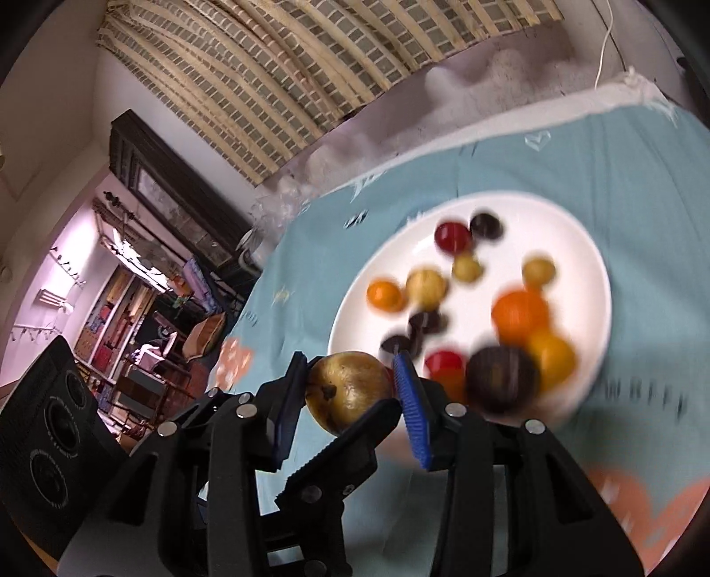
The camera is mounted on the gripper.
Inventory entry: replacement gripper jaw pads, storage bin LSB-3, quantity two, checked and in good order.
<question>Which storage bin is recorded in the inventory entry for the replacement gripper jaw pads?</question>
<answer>Storage bin LSB-3.</answer>
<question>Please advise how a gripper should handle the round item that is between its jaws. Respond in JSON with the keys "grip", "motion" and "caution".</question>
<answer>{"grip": "light but secure, with the jaws on opposite sides", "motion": "slow and smooth", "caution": "avoid squeezing hard, as the item may bruise or roll out of the jaws"}</answer>
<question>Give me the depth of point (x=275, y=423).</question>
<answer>Maybe 7 centimetres.</answer>
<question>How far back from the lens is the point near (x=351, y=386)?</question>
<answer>11 centimetres, roughly.</answer>
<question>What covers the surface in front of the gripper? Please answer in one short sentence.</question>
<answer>The surface is covered with a blue-green cloth bearing printed designs.</answer>
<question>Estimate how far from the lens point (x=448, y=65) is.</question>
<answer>Roughly 60 centimetres from the viewpoint.</answer>
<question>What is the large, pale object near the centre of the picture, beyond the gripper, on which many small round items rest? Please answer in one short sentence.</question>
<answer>It is a white plate.</answer>
